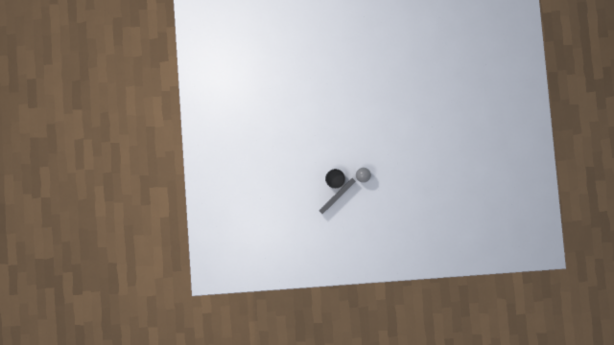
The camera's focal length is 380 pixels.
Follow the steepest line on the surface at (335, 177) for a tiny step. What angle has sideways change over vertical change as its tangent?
about 89°
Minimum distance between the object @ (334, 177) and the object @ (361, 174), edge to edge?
about 28 millimetres
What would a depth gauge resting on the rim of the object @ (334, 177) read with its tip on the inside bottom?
about 21 millimetres
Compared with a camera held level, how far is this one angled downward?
about 88°
